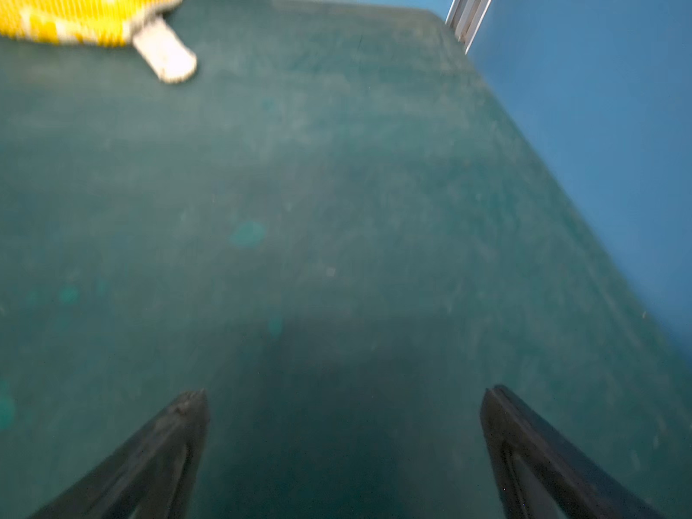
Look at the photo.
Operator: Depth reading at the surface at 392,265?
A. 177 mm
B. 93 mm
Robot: A.
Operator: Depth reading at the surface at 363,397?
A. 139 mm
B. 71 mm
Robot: A.
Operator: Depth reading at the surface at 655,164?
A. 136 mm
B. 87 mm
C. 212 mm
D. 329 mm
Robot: C.
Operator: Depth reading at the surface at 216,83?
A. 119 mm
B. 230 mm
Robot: B.
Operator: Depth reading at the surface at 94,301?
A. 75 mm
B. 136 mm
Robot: B.
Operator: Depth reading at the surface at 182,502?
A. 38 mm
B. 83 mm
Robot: B.
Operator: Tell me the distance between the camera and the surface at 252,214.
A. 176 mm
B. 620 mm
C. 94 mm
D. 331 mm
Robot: A.
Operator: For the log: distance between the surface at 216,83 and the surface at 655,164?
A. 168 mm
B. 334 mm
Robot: B.
